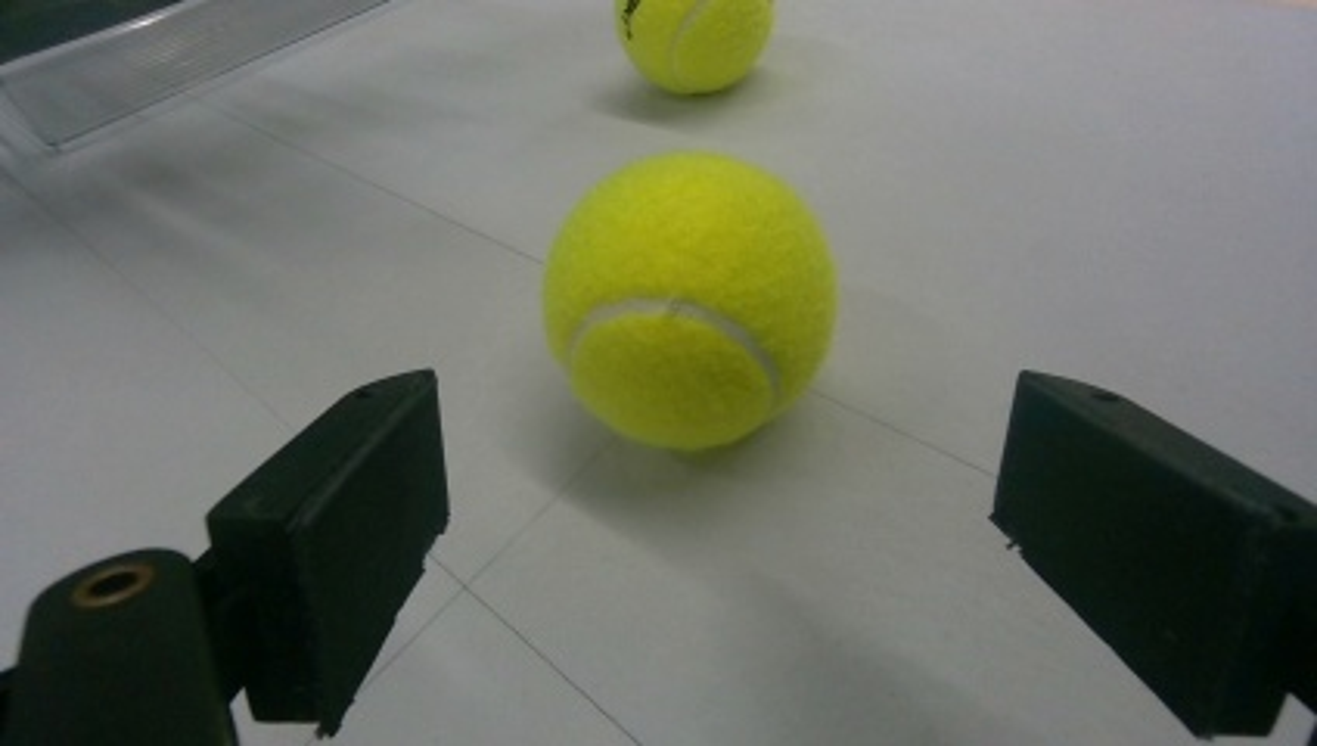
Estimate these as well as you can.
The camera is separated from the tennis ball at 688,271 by 5.0 in.
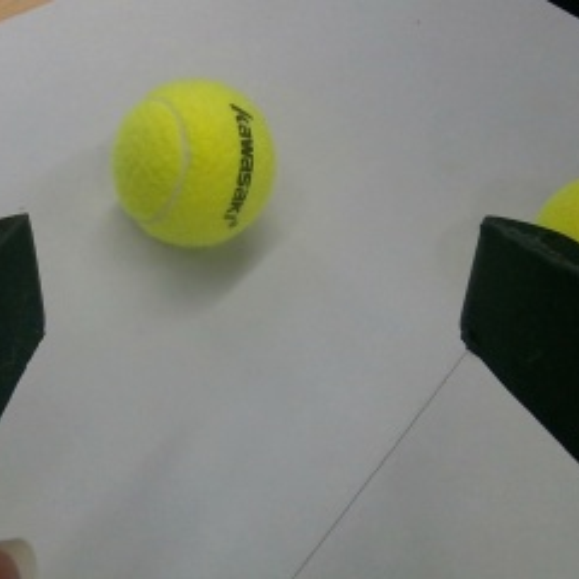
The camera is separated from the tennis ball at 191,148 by 7.3 in.
